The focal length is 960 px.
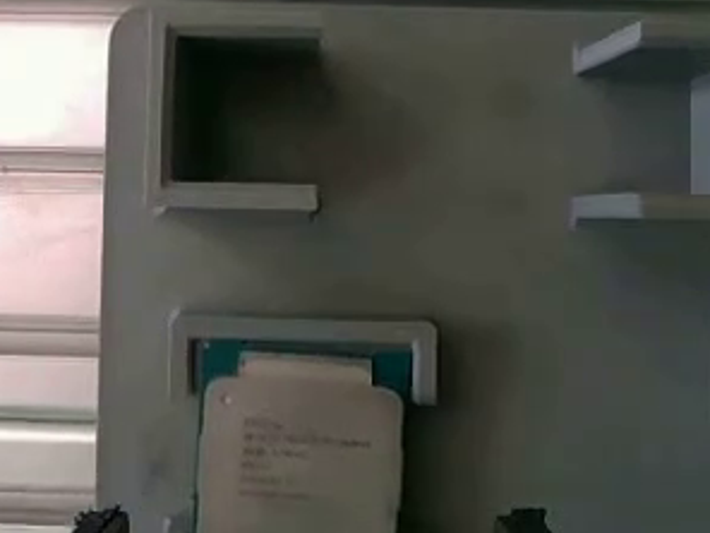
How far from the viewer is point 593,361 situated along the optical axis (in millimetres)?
229

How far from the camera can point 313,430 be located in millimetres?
208

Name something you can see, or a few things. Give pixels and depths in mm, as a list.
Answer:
- small flat silvery square cpu (303, 476): 208 mm

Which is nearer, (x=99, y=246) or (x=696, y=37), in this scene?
(x=696, y=37)

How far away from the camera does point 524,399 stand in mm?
228

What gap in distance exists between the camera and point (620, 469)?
23.1 cm

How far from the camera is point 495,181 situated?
0.22 metres

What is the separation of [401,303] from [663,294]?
60 millimetres

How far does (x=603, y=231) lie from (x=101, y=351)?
0.12m

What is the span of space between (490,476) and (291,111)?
3.74 inches

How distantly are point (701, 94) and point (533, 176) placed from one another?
0.136 ft

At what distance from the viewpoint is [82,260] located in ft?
0.73

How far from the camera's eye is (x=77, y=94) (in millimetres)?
220

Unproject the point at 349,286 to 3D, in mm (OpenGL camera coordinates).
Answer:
(-2, -4, -222)

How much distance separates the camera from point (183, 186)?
0.586ft

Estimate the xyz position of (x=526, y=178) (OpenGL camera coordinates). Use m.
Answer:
(0.039, 0.021, -0.224)

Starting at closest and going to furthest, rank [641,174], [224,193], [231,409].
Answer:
[224,193] → [231,409] → [641,174]

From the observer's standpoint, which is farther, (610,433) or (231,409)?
(610,433)
